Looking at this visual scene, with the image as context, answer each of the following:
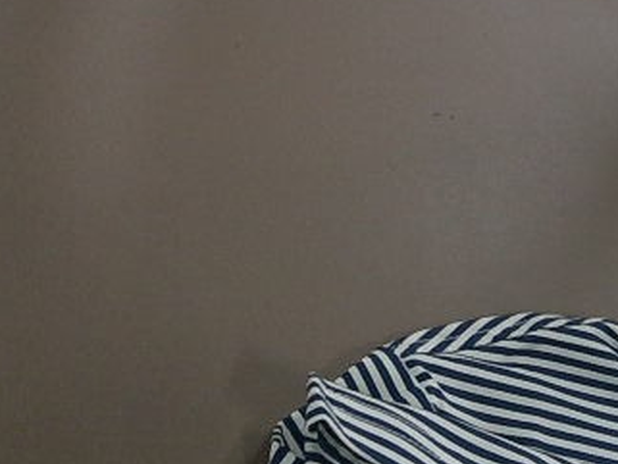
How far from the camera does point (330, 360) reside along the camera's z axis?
31.7cm

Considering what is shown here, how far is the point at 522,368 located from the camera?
32.9 cm

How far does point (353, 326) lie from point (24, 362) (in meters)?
0.110

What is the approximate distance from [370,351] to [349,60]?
0.138 metres

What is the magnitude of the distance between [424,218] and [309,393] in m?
0.095

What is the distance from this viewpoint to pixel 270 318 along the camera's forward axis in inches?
12.59

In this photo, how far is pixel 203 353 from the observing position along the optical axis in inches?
12.10

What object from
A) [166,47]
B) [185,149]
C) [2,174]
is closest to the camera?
[2,174]

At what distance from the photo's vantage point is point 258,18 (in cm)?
39.5

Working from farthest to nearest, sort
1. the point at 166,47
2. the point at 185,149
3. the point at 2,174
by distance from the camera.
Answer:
the point at 166,47
the point at 185,149
the point at 2,174

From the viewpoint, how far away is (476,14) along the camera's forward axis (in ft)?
1.411

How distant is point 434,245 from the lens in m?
0.352

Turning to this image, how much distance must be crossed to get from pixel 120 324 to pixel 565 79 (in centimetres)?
24.1

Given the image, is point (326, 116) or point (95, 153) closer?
point (95, 153)

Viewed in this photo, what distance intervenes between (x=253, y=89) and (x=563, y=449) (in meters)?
0.188

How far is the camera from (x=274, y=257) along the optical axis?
1.094ft

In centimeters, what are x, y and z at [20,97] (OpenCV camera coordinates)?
(-10.5, -4.9, 34.5)

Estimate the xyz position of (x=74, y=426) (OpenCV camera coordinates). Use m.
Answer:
(-0.072, 0.060, 0.285)

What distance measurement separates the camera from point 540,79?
16.39 inches

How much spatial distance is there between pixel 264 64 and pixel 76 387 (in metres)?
0.159

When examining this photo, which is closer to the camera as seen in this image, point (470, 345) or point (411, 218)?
point (470, 345)

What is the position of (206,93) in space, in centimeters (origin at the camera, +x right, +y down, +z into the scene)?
(-4.0, -5.5, 36.6)
